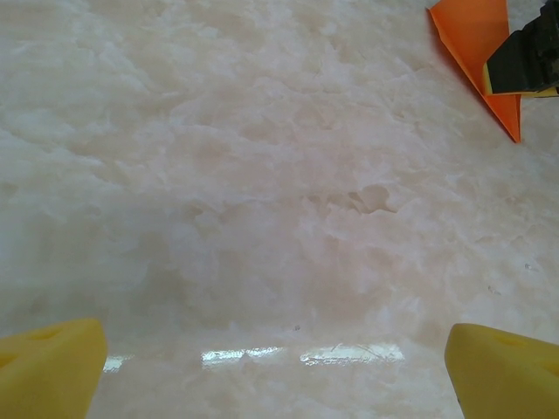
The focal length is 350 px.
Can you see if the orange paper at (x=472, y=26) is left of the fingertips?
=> no
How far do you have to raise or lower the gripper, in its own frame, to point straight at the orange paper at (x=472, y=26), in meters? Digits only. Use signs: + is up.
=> 0.091
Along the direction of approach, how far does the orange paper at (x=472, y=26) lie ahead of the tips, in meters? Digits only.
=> 0.351
